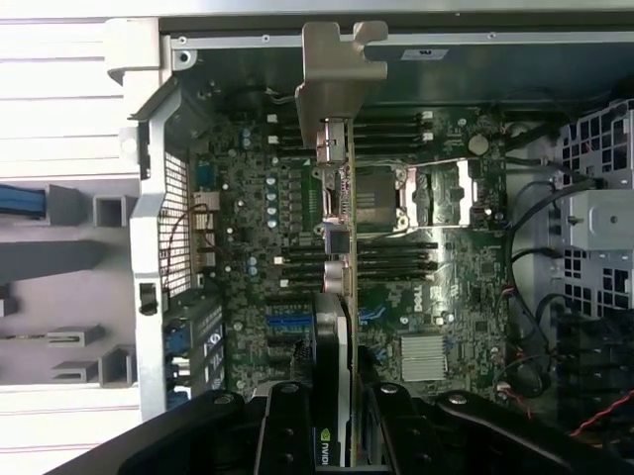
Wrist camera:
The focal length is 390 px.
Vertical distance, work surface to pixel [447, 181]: 1.6cm
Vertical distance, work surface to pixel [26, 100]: 0.0cm
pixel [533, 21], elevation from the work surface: 16.4cm
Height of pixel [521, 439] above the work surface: 32.0cm
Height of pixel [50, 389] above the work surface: 0.0cm
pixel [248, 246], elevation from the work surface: 1.6cm
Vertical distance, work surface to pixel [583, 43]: 15.8cm
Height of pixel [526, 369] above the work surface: 1.9cm
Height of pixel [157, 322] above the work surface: 16.6cm
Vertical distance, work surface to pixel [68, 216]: 1.5cm
